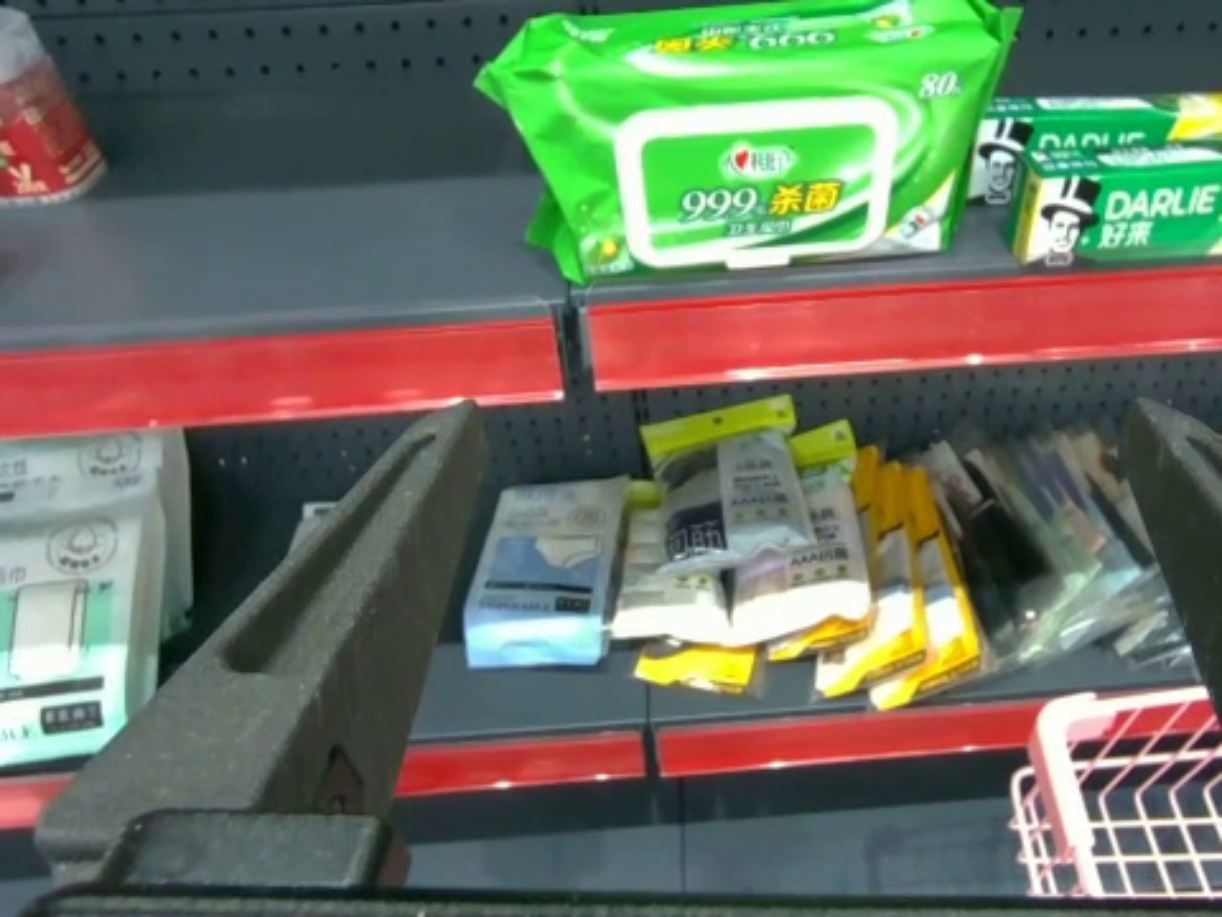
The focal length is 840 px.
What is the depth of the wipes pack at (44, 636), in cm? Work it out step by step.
Physical size ≈ 21.9 cm
Endpoints: (44, 485), (44, 760)
Size in the image = 760 - 485 = 275 px
Depth = focal length * physical size / size in the image = 840 * 21.9 / 275 = 66.9 cm
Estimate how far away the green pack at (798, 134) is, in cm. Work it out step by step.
Physical size ≈ 18.2 cm
Endpoints: (529, 151), (976, 124)
Size in the image = sqrt((976 - 529)^2 + (151 - 124)^2) = 448 px
Depth = focal length * physical size / size in the image = 840 * 18.2 / 448 = 34.1 cm
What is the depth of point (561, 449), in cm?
80.3
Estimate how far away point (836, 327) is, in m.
0.378
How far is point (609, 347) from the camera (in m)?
0.380
